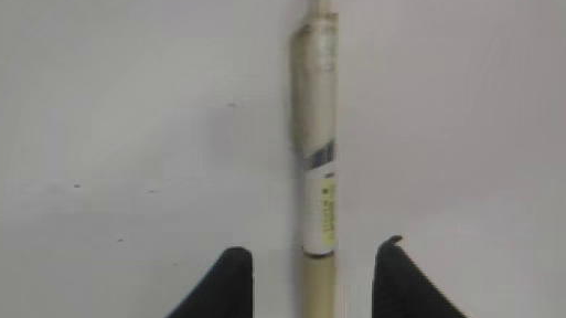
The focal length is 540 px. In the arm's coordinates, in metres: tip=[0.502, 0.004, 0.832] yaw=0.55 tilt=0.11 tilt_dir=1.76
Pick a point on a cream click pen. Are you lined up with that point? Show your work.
Cream click pen: pixel (320, 193)
Spot straight below the gripper: (303, 185)
Gap right in the picture ≈ 0.006 m
Gap up in the picture ≈ -0.004 m
Picture right, in the arm's axes = (cos(yaw), sin(yaw)) = (cos(0.55), sin(0.55)) = (0.853, 0.523)
Picture up, in the arm's axes = (-sin(yaw), cos(yaw)) = (-0.523, 0.853)
Move = gap right · picture right + gap up · picture up = 0.006 · (0.853, 0.523) + (-0.004) · (-0.523, 0.853) = (0.007, 0.000) m
New position = tip + move = (0.502, 0.004) + (0.007, 0.000) = (0.509, 0.004) m
Length of the move = √(0.007² + 0.000²) = 0.007 m
Lined up (within 0.02 m)? 0.007 < 0.02, so yes
